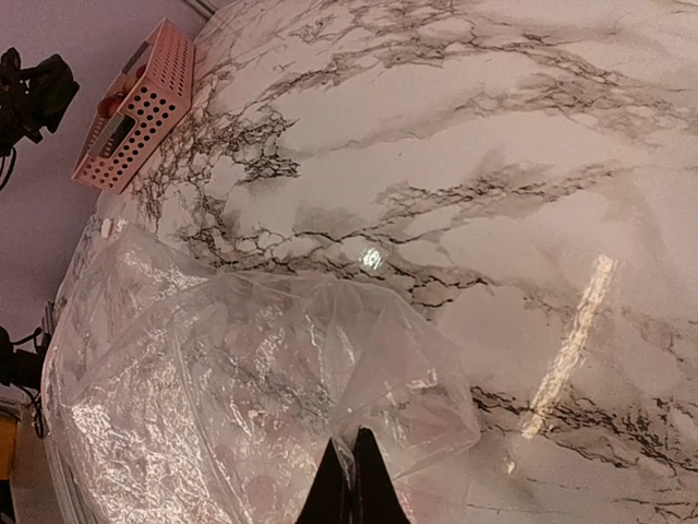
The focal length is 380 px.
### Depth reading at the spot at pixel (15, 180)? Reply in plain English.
The picture puts the spot at pixel (15, 180) at a depth of 21 in.

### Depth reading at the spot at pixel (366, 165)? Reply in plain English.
The picture puts the spot at pixel (366, 165) at a depth of 9 in.

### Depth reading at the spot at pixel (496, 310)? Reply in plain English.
The picture puts the spot at pixel (496, 310) at a depth of 6 in.

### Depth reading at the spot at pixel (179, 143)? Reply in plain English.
The picture puts the spot at pixel (179, 143) at a depth of 17 in.

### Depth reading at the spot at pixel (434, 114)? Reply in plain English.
The picture puts the spot at pixel (434, 114) at a depth of 8 in.

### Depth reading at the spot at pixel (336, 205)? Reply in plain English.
The picture puts the spot at pixel (336, 205) at a depth of 9 in.

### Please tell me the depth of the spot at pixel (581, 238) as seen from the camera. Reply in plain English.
The depth of the spot at pixel (581, 238) is 5 in.

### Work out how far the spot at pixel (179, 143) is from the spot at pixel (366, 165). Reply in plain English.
A string stretched from the spot at pixel (179, 143) to the spot at pixel (366, 165) would measure 12 in.

